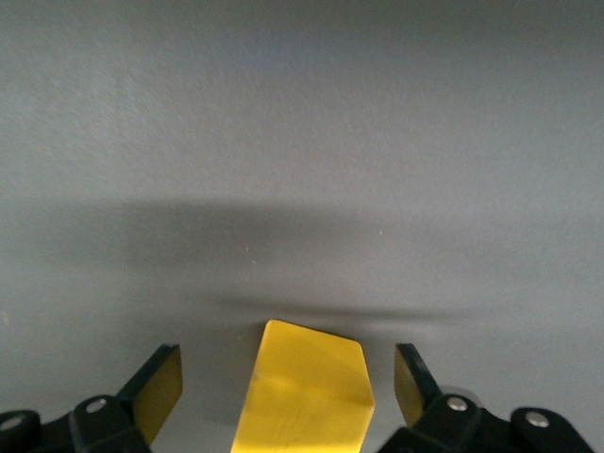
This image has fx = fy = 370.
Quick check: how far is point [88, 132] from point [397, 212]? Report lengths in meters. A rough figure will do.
0.15 metres
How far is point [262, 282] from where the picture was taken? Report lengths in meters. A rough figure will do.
0.18 metres
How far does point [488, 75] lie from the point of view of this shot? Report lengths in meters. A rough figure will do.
0.16 metres
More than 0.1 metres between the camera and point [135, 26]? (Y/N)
Y
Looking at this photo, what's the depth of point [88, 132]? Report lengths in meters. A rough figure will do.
0.17 metres
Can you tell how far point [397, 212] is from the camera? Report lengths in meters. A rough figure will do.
0.17 metres
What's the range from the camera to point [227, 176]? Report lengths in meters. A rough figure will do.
0.17 metres
